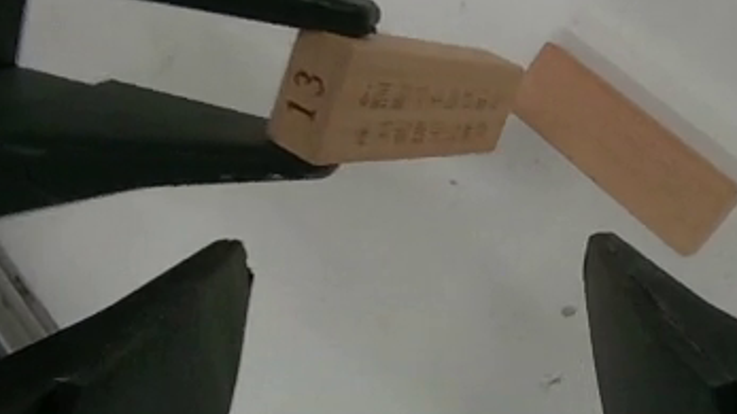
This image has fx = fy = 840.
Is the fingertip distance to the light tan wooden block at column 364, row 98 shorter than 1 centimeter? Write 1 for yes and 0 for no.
0
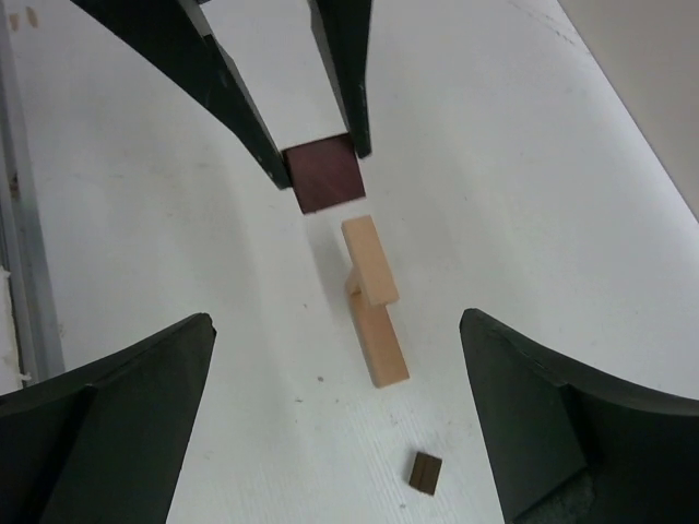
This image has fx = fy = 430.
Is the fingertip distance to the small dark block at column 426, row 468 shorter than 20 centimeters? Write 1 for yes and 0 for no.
0
